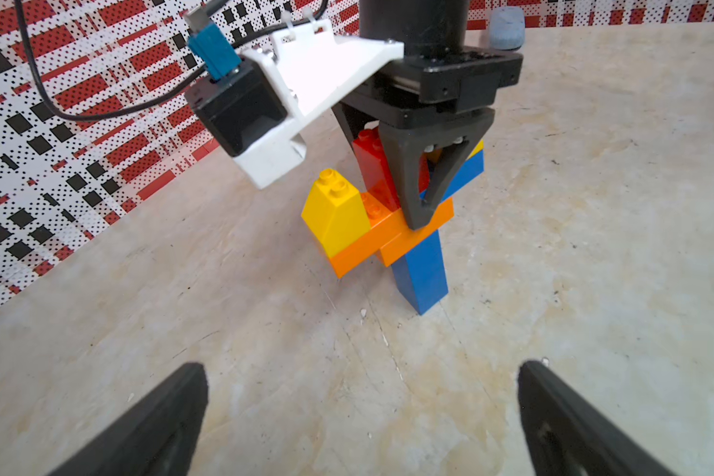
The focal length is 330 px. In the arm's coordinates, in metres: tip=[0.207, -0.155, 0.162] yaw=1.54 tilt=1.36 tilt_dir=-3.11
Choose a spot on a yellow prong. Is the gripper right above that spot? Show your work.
Yellow prong: at (334, 209)
Where the gripper would land: below the image
Offset right in the image: about -0.016 m
Offset up in the image: about 0.087 m
Image right, in the arm's axes = (cos(yaw), sin(yaw)) = (cos(1.54), sin(1.54)) = (0.031, 1.000)
Image up, in the arm's axes = (-sin(yaw), cos(yaw)) = (-1.000, 0.031)
Move = offset right * image right + offset up * image up = -0.016 * (0.031, 1.000) + 0.087 * (-1.000, 0.031) = (-0.087, -0.013) m
New position = tip + move = (0.207, -0.155) + (-0.087, -0.013) = (0.120, -0.168) m
Length of the move = sqrt((-0.087)^2 + (-0.013)^2) = 0.088 m
Lined up (within 0.02 m)? 0.088 >= 0.02, so no
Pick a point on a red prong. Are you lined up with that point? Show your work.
Red prong: at (369, 164)
Where the gripper would land: below the image
Offset right in the image: about 0.003 m
Offset up in the image: about 0.124 m
Image right, in the arm's axes = (cos(yaw), sin(yaw)) = (cos(1.54), sin(1.54)) = (0.031, 1.000)
Image up, in the arm's axes = (-sin(yaw), cos(yaw)) = (-1.000, 0.031)
Move = offset right * image right + offset up * image up = 0.003 * (0.031, 1.000) + 0.124 * (-1.000, 0.031) = (-0.124, 0.007) m
New position = tip + move = (0.207, -0.155) + (-0.124, 0.007) = (0.083, -0.148) m
Length of the move = sqrt((-0.124)^2 + 0.007^2) = 0.124 m
Lined up (within 0.02 m)? 0.124 >= 0.02, so no
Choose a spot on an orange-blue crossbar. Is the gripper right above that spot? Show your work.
Orange-blue crossbar: at (391, 233)
Where the gripper would land: below the image
Offset right in the image: about 0.008 m
Offset up in the image: about 0.100 m
Image right, in the arm's axes = (cos(yaw), sin(yaw)) = (cos(1.54), sin(1.54)) = (0.031, 1.000)
Image up, in the arm's axes = (-sin(yaw), cos(yaw)) = (-1.000, 0.031)
Move = offset right * image right + offset up * image up = 0.008 * (0.031, 1.000) + 0.100 * (-1.000, 0.031) = (-0.100, 0.011) m
New position = tip + move = (0.207, -0.155) + (-0.100, 0.011) = (0.107, -0.144) m
Length of the move = sqrt((-0.100)^2 + 0.011^2) = 0.101 m
Lined up (within 0.02 m)? 0.101 >= 0.02, so no
